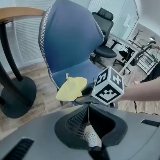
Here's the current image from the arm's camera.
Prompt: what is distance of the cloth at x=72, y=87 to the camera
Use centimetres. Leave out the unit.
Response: 27.8

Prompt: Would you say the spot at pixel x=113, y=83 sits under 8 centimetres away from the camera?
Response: no

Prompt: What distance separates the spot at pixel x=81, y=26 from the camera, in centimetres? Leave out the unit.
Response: 26.2

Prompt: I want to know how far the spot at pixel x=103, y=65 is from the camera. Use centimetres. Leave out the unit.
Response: 116.8

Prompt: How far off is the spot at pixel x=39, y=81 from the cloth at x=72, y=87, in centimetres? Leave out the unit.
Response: 69.2

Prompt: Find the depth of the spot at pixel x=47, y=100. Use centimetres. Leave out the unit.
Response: 62.4

